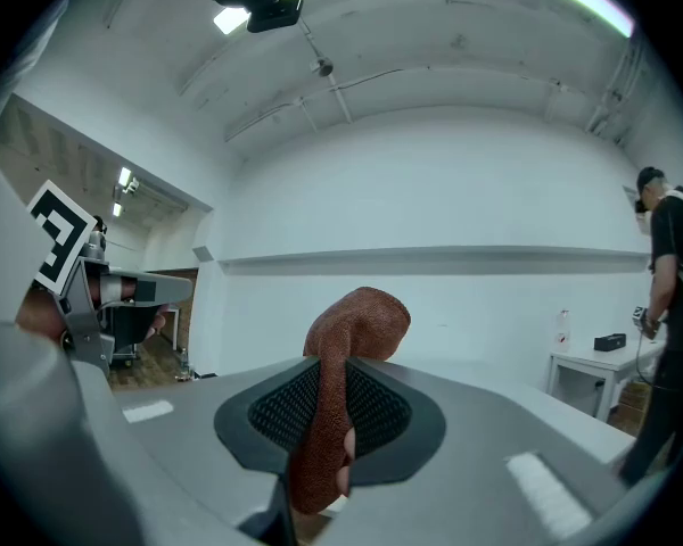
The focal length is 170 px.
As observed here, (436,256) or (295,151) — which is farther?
(295,151)

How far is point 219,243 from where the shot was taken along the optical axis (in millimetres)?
1694

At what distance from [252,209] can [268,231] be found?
1.484ft

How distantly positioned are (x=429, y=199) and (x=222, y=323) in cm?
224.6

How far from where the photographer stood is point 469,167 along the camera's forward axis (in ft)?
3.224

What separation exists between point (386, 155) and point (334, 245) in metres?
0.894

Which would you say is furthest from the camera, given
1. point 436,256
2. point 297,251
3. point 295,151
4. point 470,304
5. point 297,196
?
point 295,151

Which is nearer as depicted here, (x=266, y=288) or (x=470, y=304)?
(x=470, y=304)

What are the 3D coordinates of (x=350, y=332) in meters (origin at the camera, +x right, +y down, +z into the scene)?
(0.006, 0.041, 0.114)

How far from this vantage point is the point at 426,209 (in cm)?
103.3

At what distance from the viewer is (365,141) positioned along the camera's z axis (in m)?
1.359

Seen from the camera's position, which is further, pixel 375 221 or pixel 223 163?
pixel 223 163

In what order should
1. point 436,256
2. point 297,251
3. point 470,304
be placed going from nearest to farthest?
point 470,304 → point 436,256 → point 297,251

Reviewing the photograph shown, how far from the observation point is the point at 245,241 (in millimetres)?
1565

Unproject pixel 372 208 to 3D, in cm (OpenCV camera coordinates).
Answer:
(22.3, -45.7, 116.8)

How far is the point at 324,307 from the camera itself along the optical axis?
1264mm

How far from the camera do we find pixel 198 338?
146.5 cm

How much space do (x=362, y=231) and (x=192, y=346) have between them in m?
2.148

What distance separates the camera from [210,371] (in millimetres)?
1420

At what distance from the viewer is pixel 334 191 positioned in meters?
1.324

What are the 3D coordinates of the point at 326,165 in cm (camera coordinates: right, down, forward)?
(-13.9, -99.8, 143.7)

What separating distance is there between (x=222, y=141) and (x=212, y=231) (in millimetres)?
1275

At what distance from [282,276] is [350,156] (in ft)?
4.079
